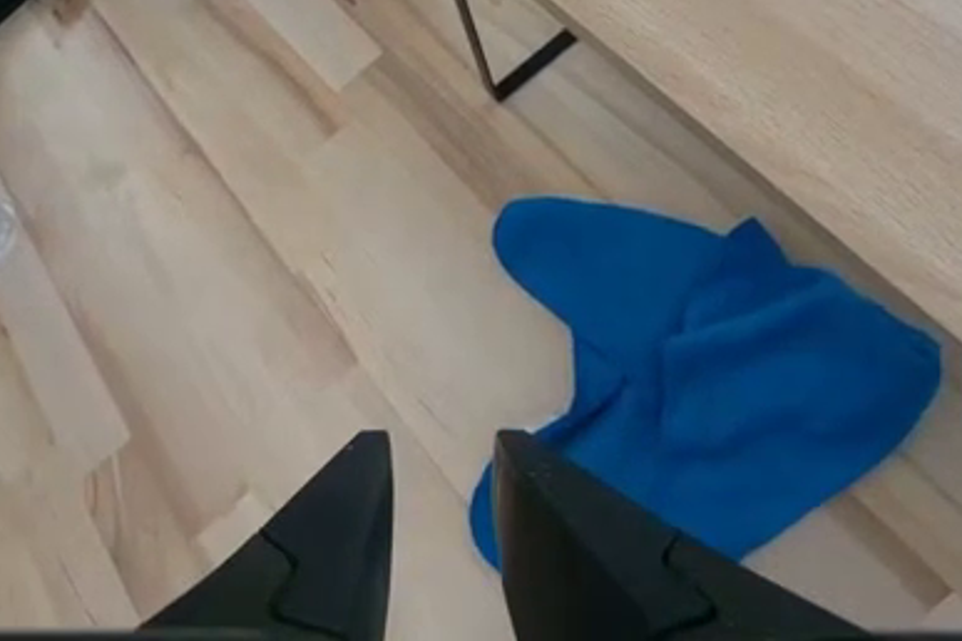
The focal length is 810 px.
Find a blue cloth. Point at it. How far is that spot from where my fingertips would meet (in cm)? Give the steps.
Where the fingertips would meet: at (456, 461), depth ≈ 10.9 cm
Blue cloth: at (756, 381), depth ≈ 36.0 cm
Forward = object depth - fingertip depth = 36.0 - 10.9 = 25.1 cm
Right of the fingertips ≈ 15.9 cm
Down from the fingertips ≈ 0.7 cm
Total distance = √(forward² + right² + down²) = √(25.1² + 15.9² + 0.7²) = 29.7 cm
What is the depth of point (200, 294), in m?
0.508
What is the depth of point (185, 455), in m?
0.470
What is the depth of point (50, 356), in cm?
53.5
